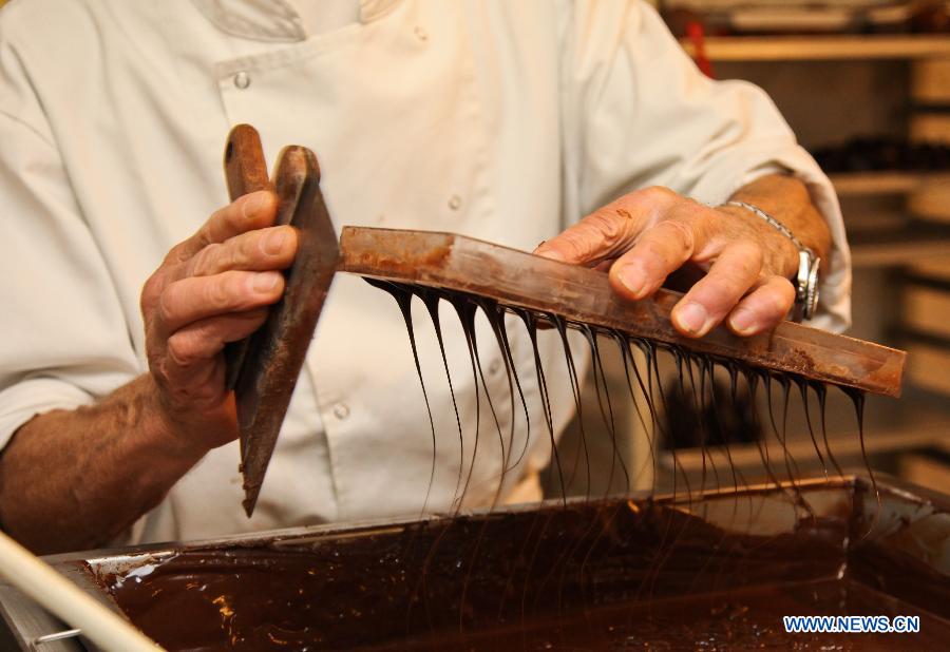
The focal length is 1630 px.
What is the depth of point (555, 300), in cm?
62.8
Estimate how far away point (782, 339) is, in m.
0.679
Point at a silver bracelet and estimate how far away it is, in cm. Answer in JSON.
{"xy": [803, 266], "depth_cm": 80.0}
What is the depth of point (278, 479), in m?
0.851
